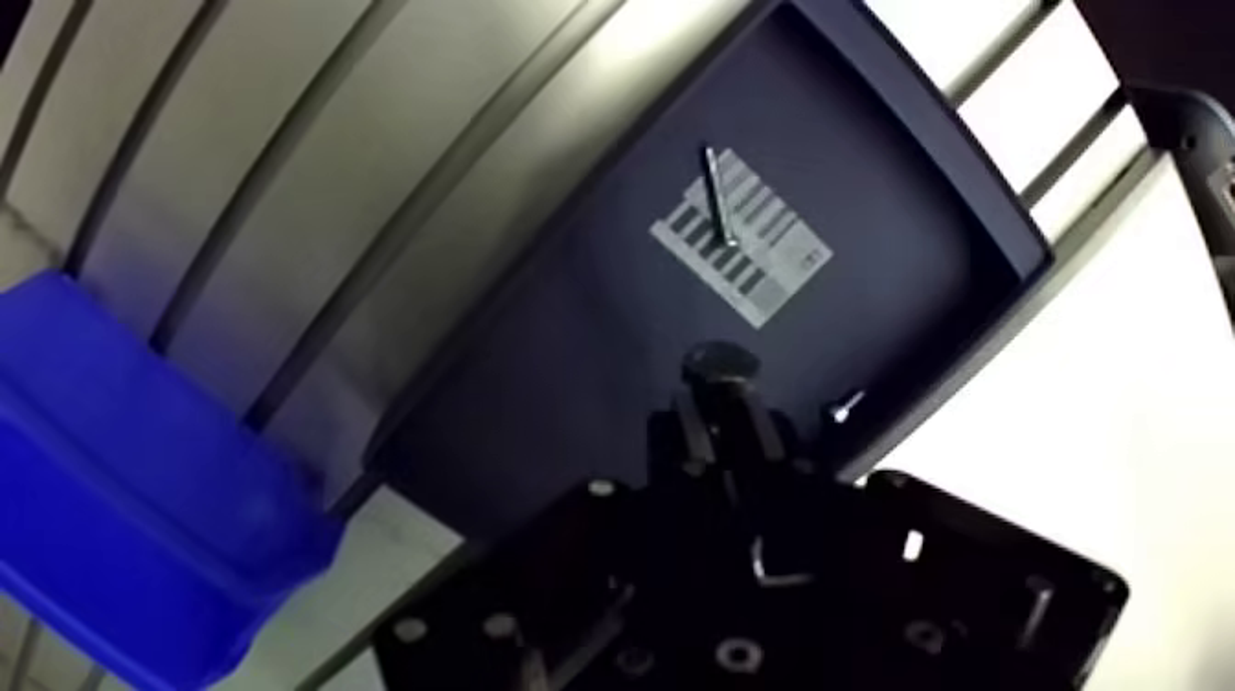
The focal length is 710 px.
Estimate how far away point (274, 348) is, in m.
0.236
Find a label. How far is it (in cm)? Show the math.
Location: (756, 272)
Opposite edges: (702, 279), (781, 200)
Size in pixels = sqrt((781 - 702)^2 + (279 - 200)^2) = 112 px
Actual size: about 3.6 cm
Distance from the camera = focal length * actual size / size in pixels = 710 * 3.6 / 112 = 22.8 cm
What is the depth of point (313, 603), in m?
0.291
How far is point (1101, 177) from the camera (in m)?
0.213
